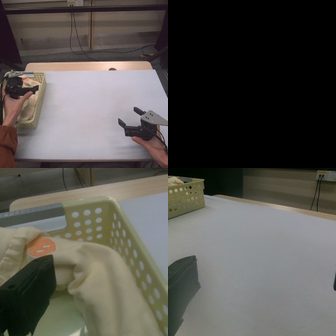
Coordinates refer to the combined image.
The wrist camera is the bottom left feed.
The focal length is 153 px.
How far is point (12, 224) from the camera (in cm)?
17.8
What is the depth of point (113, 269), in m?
0.154
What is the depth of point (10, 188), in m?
1.370
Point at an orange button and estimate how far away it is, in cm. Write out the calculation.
Position in the image: (42, 246)
Endpoints: (28, 251), (53, 242)
Size in the image = sqrt((53 - 28)^2 + (251 - 242)^2) = 27 px
Actual size: about 2.8 cm
Depth = focal length * actual size / size in the image = 153 * 2.8 / 27 = 15.9 cm
